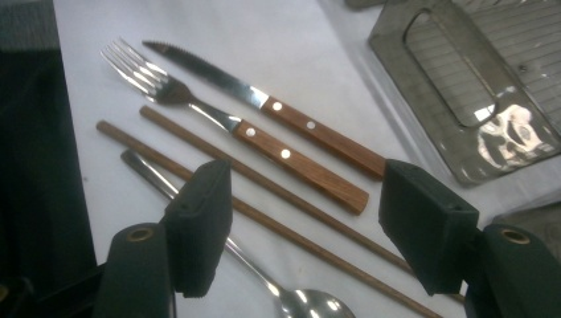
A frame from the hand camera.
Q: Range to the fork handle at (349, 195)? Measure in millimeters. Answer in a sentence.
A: From the lens, the fork handle at (349, 195) is about 183 mm away.
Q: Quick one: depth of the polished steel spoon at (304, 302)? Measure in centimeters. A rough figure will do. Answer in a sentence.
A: Measured from the camera, the polished steel spoon at (304, 302) is 17 cm away.
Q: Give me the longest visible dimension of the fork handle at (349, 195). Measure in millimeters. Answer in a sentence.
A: The length of the fork handle at (349, 195) is about 98 mm.
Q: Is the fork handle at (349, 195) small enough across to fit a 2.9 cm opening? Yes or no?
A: yes
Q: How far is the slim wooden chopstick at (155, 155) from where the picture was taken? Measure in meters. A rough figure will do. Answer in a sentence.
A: The estimated depth of the slim wooden chopstick at (155, 155) from the camera is 0.19 m.
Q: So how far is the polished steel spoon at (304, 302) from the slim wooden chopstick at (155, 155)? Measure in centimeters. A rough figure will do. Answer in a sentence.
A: The real-world distance between the polished steel spoon at (304, 302) and the slim wooden chopstick at (155, 155) is approximately 13 cm.
